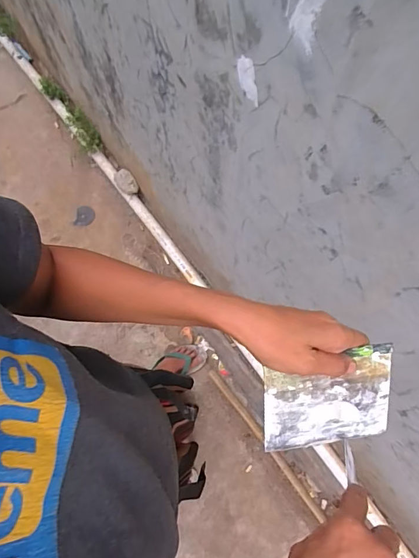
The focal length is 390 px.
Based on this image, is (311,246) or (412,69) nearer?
(412,69)

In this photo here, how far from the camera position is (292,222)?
0.65m

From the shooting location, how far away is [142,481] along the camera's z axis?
1.038 feet

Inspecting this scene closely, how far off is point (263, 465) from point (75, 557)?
115.6 cm

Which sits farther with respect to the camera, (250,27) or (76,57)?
(76,57)

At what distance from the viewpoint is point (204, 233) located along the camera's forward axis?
111.9cm

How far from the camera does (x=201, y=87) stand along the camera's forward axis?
658mm

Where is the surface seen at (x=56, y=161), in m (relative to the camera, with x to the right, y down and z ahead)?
(-0.665, -0.511, 1.710)

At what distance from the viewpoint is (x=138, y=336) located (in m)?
1.42

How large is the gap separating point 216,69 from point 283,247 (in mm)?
321

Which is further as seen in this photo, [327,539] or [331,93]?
[331,93]

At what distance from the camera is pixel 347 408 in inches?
13.84

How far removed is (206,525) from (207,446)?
8.81 inches

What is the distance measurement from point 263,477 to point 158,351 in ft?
1.76

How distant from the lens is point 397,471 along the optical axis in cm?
88.1

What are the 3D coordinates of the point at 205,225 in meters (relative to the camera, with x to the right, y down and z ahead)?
(-0.009, -0.145, 1.071)

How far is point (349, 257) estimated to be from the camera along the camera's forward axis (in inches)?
22.12

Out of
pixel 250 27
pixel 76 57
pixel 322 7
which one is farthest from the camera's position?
pixel 76 57

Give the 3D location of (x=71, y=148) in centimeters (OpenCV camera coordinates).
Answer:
(-60.4, -57.1, 171.6)

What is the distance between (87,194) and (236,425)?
42.68 inches

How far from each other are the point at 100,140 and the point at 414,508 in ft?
5.24

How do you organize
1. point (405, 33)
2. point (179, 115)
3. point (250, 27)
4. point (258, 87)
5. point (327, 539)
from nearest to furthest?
point (327, 539), point (405, 33), point (250, 27), point (258, 87), point (179, 115)

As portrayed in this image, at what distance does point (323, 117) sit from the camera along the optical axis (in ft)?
1.48
